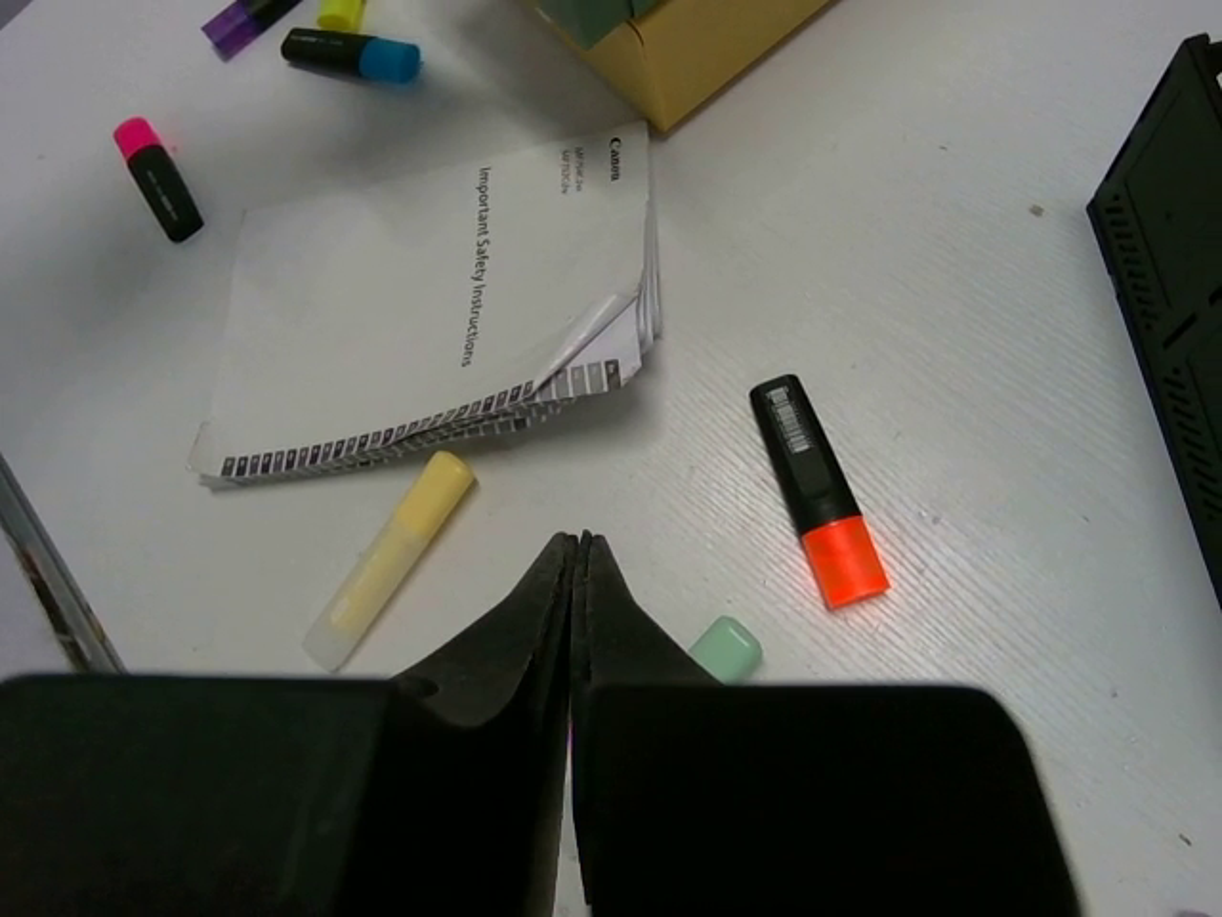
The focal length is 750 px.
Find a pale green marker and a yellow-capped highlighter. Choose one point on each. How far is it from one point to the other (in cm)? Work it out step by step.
Pale green marker: pixel (728, 650), depth ~ 30.7 cm
Yellow-capped highlighter: pixel (447, 478), depth ~ 36.1 cm
Difference in the image plane ~ 14.5 cm
Depth difference = 36.1 - 30.7 = 5.4 cm
Distance = sqrt(difference in the image plane**2 + depth difference**2) = sqrt(14.5**2 + 5.4**2) = 15.5 cm
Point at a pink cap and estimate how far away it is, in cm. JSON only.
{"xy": [134, 134], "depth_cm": 49.3}
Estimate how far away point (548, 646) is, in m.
0.091
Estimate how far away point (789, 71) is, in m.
0.403
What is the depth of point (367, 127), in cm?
46.7
